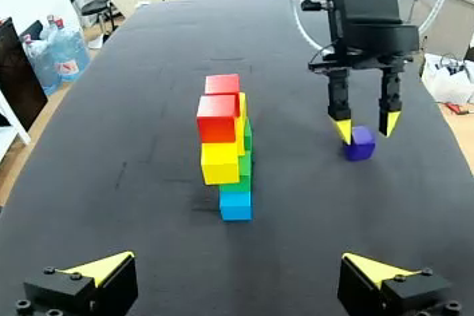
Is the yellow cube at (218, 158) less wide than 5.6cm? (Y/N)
Y
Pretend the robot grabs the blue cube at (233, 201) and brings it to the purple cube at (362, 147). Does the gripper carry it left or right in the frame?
right
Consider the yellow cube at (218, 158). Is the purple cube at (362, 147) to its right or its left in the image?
right
